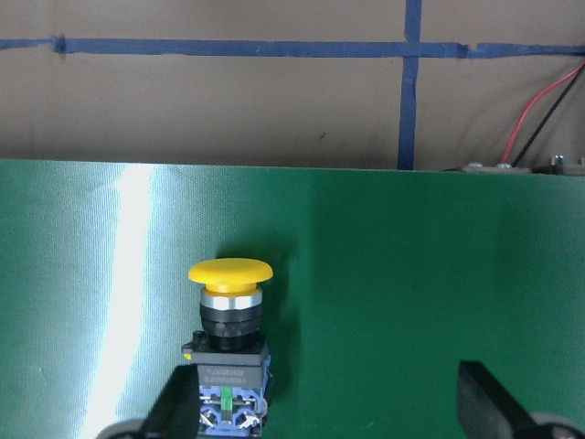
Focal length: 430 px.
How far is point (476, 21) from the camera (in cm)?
27.2
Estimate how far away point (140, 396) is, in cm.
22.3
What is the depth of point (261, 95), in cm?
28.2
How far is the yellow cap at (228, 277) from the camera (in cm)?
20.2
